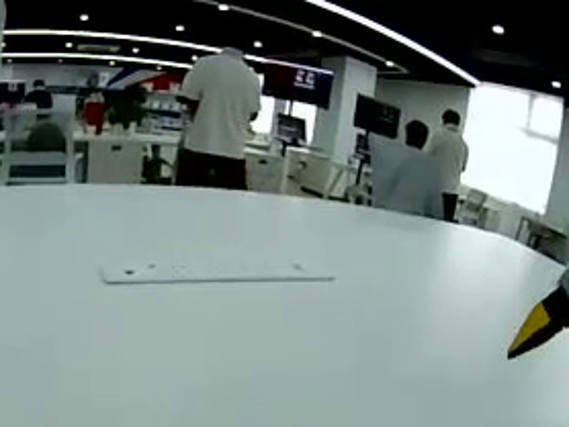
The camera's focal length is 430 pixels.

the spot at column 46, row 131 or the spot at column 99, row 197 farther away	The spot at column 46, row 131.
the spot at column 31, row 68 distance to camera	5.33 m.
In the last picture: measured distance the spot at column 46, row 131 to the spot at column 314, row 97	2.30 m.
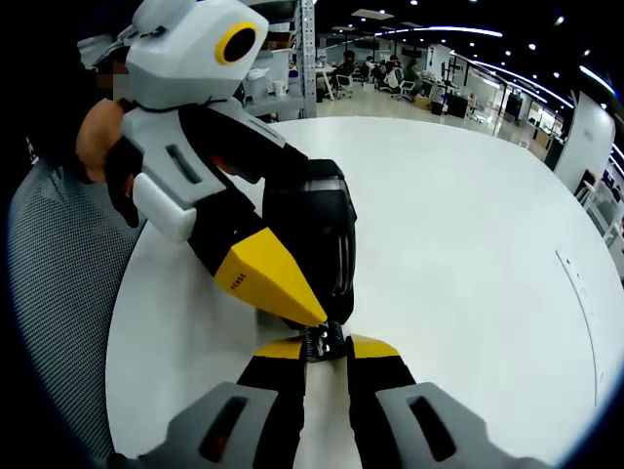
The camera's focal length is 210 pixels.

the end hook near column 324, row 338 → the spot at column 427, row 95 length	5.19 m.
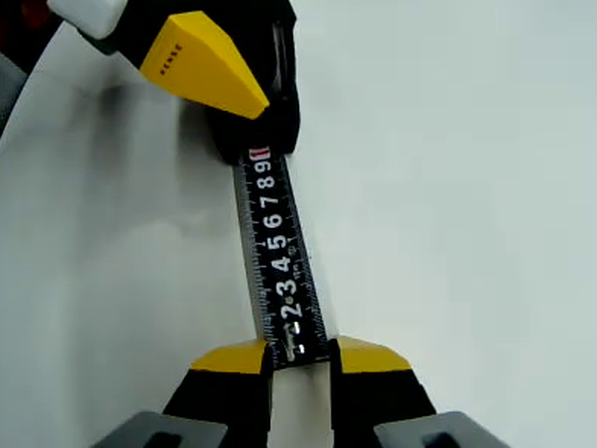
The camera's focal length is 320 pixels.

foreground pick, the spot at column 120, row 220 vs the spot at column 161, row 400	The spot at column 161, row 400.
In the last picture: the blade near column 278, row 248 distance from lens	0.13 m.
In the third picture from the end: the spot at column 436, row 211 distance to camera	1.87 m.
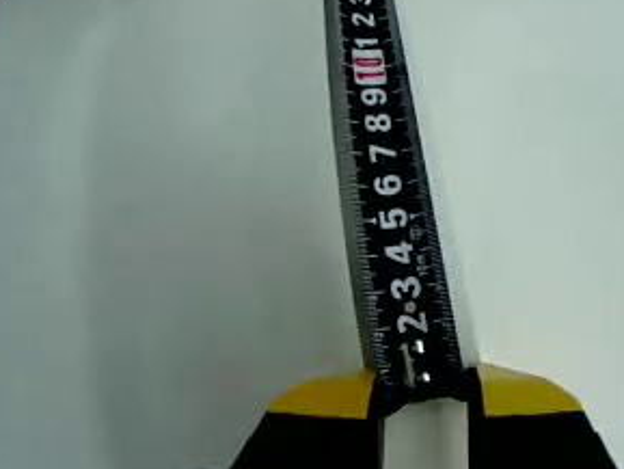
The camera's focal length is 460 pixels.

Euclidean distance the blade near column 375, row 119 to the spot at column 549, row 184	0.06 m.
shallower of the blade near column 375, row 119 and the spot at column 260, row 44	The blade near column 375, row 119.
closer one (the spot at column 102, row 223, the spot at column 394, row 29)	The spot at column 394, row 29.
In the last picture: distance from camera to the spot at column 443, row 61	0.15 m.
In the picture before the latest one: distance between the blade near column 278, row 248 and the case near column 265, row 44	0.09 m.
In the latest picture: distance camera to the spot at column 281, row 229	0.15 m.
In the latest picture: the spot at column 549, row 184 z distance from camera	0.13 m.
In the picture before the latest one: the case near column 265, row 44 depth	0.12 m.
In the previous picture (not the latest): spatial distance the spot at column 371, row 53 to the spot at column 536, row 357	0.22 m.
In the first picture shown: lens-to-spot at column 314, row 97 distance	3.90 m.
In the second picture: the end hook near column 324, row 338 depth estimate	0.11 m.
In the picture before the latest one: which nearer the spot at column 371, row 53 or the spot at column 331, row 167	The spot at column 331, row 167.
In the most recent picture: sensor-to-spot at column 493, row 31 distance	0.14 m.
